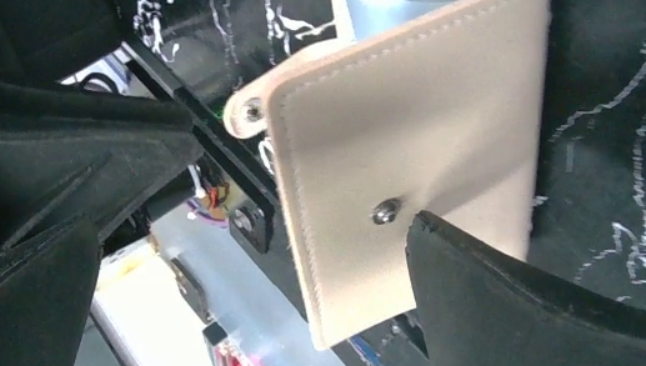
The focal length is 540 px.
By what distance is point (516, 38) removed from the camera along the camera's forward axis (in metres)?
0.133

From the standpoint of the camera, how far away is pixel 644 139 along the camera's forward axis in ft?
0.473

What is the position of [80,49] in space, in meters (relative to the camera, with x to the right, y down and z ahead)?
(-0.191, -0.105, 0.402)

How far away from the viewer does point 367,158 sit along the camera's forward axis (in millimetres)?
132

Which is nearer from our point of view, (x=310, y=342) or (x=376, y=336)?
(x=376, y=336)

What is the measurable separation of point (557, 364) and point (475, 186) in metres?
0.084

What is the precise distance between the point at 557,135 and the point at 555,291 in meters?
0.081

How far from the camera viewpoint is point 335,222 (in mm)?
139

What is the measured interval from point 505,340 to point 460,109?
0.061m

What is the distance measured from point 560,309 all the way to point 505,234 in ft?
0.320

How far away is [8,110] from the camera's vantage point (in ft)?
0.598

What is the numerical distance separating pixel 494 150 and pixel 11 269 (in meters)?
0.121

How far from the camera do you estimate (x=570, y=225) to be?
179 mm

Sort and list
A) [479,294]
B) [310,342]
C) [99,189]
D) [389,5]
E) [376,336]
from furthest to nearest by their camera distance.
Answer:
[310,342] > [376,336] > [99,189] > [389,5] > [479,294]

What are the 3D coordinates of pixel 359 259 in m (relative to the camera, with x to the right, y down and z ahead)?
(0.009, 0.021, 0.152)

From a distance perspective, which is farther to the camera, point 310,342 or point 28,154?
point 310,342

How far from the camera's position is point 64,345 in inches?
4.59

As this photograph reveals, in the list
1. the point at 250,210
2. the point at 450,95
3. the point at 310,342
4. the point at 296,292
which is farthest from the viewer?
the point at 310,342

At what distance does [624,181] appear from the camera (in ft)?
0.511

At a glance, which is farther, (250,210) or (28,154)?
(250,210)

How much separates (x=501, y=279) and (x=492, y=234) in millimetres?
82

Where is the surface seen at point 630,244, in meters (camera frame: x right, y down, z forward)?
(0.087, 0.017, 0.166)

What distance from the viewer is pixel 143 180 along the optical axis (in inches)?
7.77
